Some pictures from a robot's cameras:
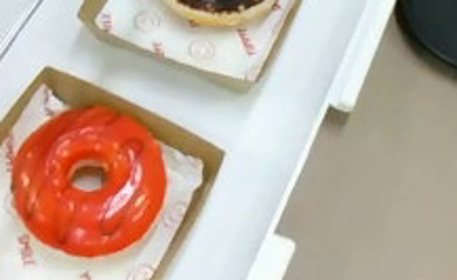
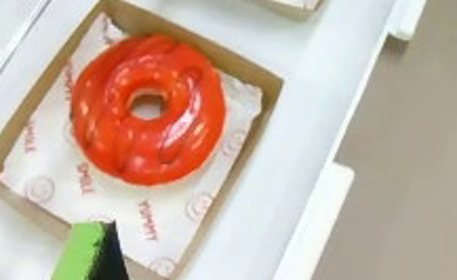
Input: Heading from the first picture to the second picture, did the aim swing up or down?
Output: Down.
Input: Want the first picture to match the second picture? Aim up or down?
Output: Down.
